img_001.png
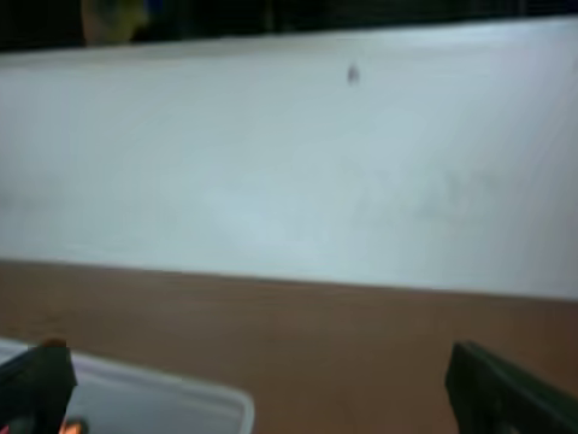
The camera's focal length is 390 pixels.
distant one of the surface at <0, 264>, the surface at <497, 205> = surface at <0, 264>
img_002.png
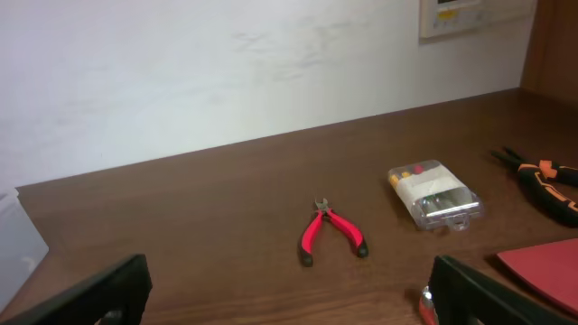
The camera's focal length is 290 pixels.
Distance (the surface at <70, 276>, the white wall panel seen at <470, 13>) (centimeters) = 76.5
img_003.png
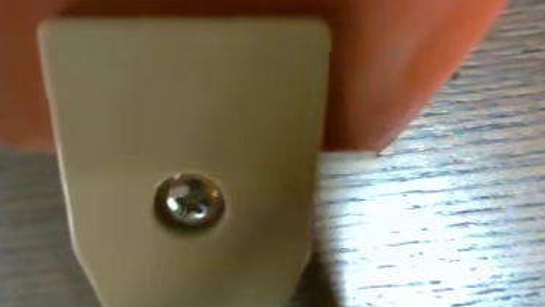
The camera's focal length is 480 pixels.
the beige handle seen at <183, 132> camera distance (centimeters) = 5.9
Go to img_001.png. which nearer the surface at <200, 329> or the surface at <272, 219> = surface at <200, 329>
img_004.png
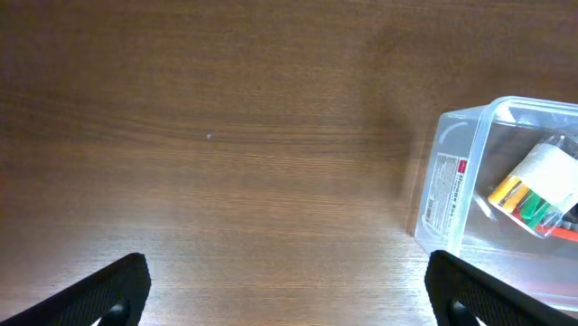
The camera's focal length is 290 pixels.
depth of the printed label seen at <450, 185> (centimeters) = 28.8
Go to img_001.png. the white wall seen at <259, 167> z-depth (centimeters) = 64.3
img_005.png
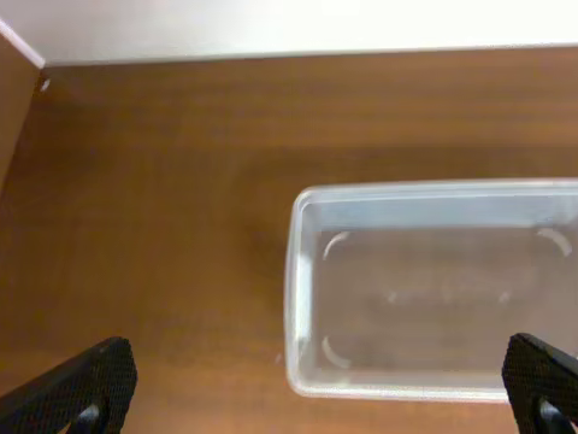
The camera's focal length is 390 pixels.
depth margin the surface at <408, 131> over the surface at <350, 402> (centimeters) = 8.6
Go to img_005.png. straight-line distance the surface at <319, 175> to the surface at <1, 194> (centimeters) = 45.2
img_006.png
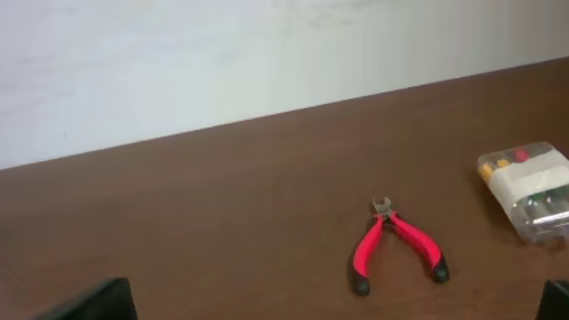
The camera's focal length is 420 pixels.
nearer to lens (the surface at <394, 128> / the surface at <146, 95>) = surface at <394, 128>
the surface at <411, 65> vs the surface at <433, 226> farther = surface at <411, 65>
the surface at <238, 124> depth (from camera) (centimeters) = 63.4
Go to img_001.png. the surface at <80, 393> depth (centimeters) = 32.9
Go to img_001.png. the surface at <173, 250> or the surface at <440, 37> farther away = surface at <173, 250>
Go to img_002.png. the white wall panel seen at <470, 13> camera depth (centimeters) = 54.6
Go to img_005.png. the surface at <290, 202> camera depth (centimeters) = 49.2
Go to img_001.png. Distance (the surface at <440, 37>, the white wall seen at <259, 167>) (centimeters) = 31.7
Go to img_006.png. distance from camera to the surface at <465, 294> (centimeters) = 28.7
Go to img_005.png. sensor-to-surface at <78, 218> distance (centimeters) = 54.6
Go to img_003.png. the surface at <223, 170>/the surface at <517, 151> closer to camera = surface at <223, 170>
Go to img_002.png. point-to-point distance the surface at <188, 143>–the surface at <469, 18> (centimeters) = 60.7
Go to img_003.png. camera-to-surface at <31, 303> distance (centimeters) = 8.8
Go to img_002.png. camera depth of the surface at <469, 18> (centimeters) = 55.1
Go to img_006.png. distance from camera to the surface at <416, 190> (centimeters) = 40.0
